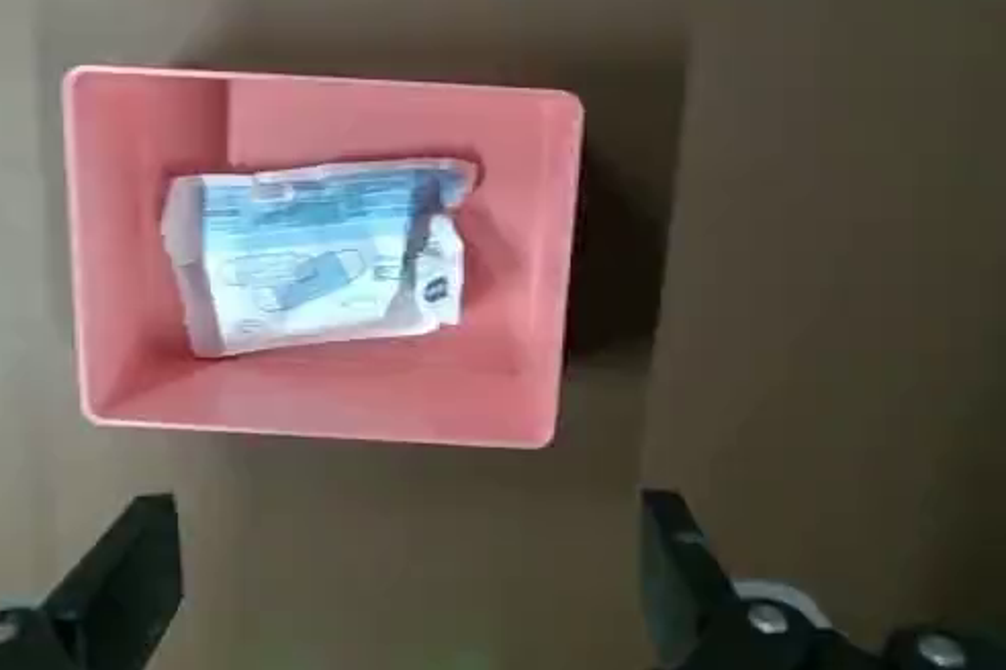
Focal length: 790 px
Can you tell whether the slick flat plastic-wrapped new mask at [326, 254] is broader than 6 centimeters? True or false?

True.

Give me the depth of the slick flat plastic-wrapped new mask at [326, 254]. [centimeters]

50.7 centimeters.

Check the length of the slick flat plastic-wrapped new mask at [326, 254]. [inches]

7.3 inches.

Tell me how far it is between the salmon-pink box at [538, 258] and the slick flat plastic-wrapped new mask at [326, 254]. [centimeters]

14.0 centimeters.

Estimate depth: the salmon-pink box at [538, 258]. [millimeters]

528 millimeters.

